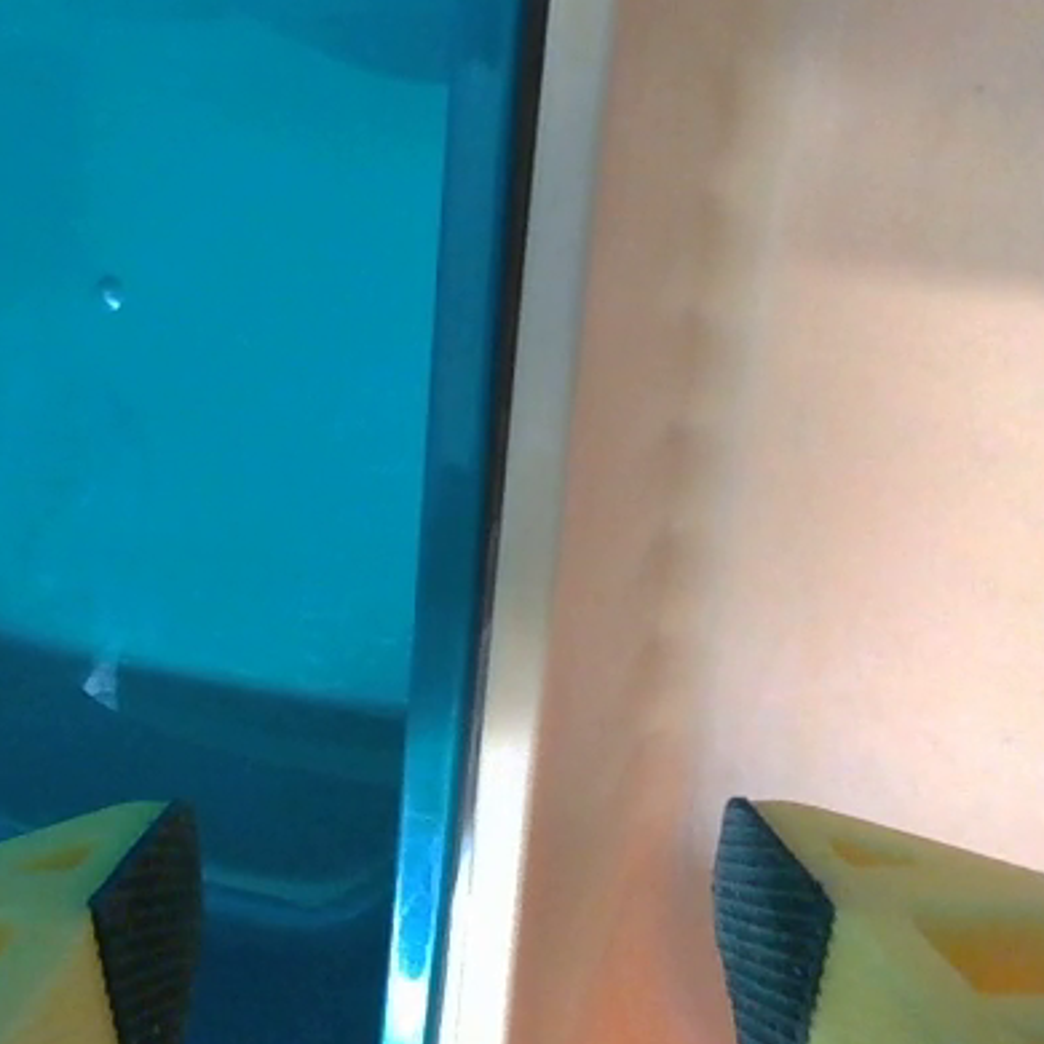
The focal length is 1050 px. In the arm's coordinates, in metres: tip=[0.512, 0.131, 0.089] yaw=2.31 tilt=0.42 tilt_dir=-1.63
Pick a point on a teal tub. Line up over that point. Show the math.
Teal tub: pixel (62, 349)
Going straight down, the gripper lands at: (591, 616)
Offset right in the picture ≈ -0.092 m
Offset up in the picture ≈ 0.040 m
Picture right, in the arm's axes = (cos(yaw), sin(yaw)) = (cos(2.31), sin(2.31)) = (-0.674, 0.739)
Picture up, in the arm's axes = (-sin(yaw), cos(yaw)) = (-0.739, -0.674)
Move = offset right × picture right + offset up × picture up = -0.092 × (-0.674, 0.739) + 0.040 × (-0.739, -0.674) = (0.032, -0.095) m
New position = tip + move = (0.512, 0.131) + (0.032, -0.095) = (0.544, 0.036) m
Distance to move = √(0.032² + (-0.095)²) = 0.100 m
Lined up to begin with (within 0.02 m)? 0.100 ≥ 0.02, so no
